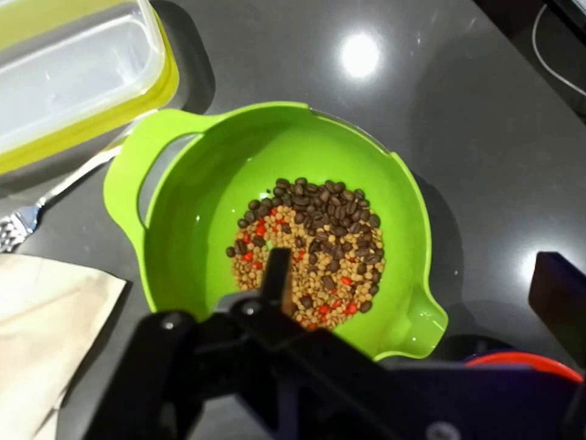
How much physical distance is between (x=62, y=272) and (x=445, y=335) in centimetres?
32.4

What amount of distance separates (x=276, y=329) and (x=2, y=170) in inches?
14.83

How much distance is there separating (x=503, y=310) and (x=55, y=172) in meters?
0.396

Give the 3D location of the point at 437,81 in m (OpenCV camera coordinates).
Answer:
(0.122, -0.117, 0.368)

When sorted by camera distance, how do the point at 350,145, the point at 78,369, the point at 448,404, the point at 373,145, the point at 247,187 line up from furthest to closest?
the point at 78,369
the point at 247,187
the point at 350,145
the point at 373,145
the point at 448,404

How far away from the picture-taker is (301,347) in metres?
0.092

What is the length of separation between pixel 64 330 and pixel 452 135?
0.359 metres

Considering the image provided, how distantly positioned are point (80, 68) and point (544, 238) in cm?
42.3

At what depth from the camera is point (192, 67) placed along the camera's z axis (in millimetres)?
404

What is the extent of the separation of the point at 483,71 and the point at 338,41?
4.93 inches

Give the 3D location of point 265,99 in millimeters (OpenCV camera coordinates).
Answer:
(-23, -105, 391)

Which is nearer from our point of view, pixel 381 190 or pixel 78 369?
pixel 381 190

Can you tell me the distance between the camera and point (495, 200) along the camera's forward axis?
0.354m

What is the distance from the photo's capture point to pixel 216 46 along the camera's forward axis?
40.2 centimetres

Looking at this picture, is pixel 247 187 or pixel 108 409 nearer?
pixel 108 409

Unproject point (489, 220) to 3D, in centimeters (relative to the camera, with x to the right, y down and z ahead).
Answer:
(16.1, 0.0, 35.4)

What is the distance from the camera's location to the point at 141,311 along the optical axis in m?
0.393

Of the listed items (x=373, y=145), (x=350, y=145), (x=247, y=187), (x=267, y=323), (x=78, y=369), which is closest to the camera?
(x=267, y=323)

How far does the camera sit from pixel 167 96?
37.7cm

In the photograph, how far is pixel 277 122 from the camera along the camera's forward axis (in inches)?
12.37

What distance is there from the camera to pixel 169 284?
324 mm

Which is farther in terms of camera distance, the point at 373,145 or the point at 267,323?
the point at 373,145

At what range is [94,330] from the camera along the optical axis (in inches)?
15.23
